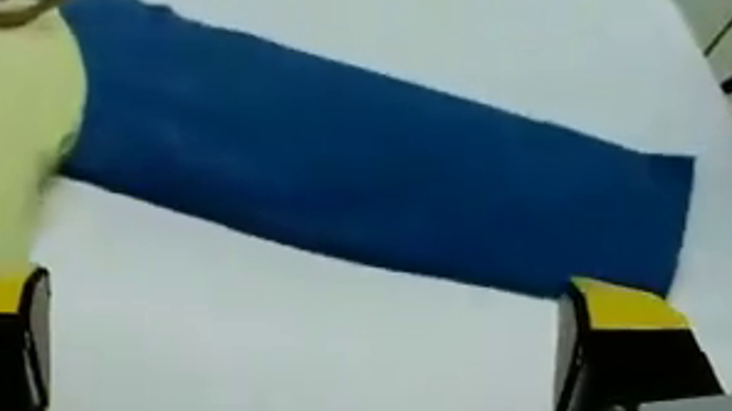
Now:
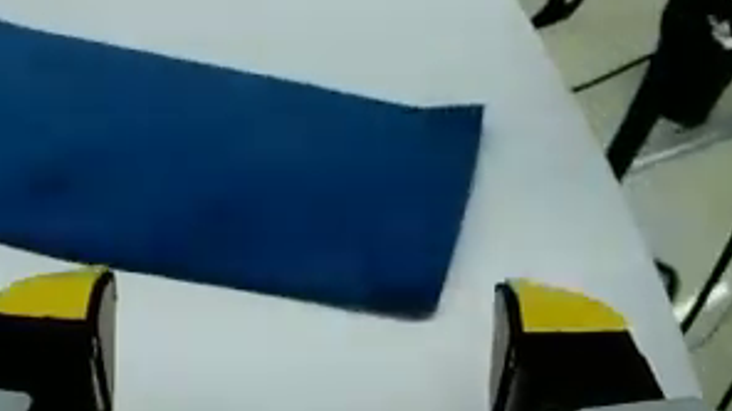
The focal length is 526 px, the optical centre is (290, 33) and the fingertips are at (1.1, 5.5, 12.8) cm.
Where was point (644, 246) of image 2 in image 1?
out of view
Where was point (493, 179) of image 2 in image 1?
[700, 221]
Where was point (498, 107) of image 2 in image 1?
[702, 160]
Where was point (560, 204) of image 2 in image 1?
out of view
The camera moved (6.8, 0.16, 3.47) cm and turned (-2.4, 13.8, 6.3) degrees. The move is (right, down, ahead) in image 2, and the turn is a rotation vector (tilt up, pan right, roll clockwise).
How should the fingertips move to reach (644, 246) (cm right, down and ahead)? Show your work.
Same point in image 1: out of view, so can't triangulate
Depth ~ 14.7 cm
Right of the camera ~ 12.8 cm
Down from the camera ~ 7.7 cm
Offset = (right, down, depth) - fingertips = (12.8, 7.7, 14.7) - (1.1, 5.5, 12.8) = (11.7, 2.2, 1.9) cm
Between the fingers? no
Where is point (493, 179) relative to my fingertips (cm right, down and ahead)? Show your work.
Same point in image 1: (700, 221)
Lens distortion: too large to triangulate
Depth ~ 17.9 cm
Right of the camera ~ 7.5 cm
Down from the camera ~ 5.4 cm
Offset = (right, down, depth) - fingertips = (7.5, 5.4, 17.9) - (1.1, 5.5, 12.8) = (6.4, -0.1, 5.1) cm
Between the fingers? no
